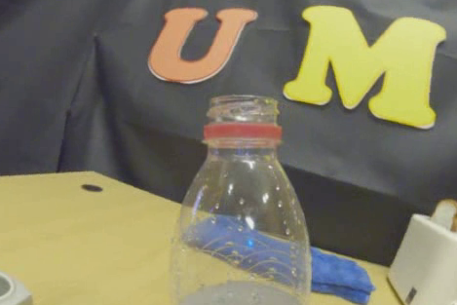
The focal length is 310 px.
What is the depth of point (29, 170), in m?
0.859
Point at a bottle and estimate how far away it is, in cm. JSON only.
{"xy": [240, 269], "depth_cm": 10.5}
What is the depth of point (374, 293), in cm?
48.9
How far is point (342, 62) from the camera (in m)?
0.622
